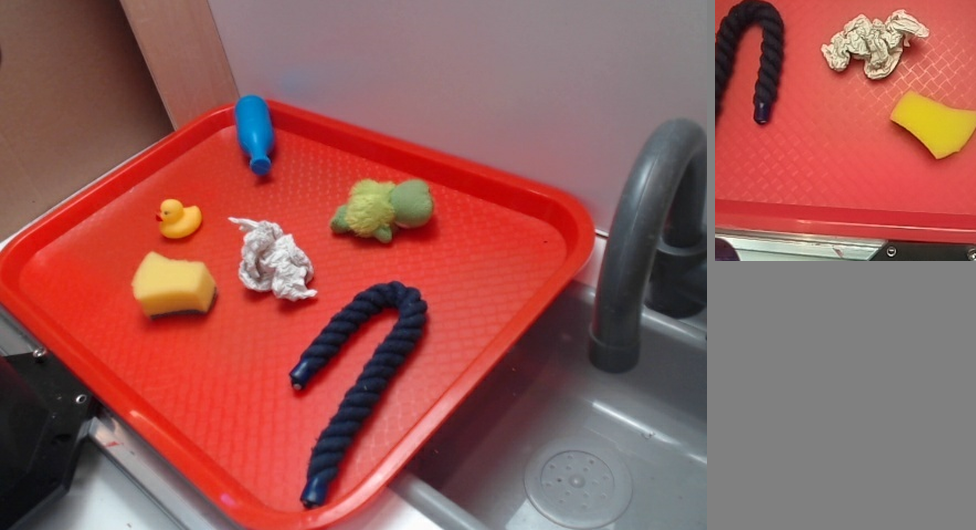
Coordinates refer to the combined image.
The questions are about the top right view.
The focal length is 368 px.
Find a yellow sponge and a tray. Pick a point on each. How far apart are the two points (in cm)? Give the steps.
Yellow sponge: pixel (937, 124), depth ≈ 27.0 cm
Tray: pixel (915, 214), depth ≈ 28.0 cm
Gap across the image ≈ 7.0 cm
Depth gap = 28.0 - 27.0 = 1.0 cm
Total distance = √(gap across the image² + depth gap²) = √(7.0² + 1.0²) = 7.1 cm
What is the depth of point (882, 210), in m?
0.284
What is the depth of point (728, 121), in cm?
29.6
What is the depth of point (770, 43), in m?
0.292
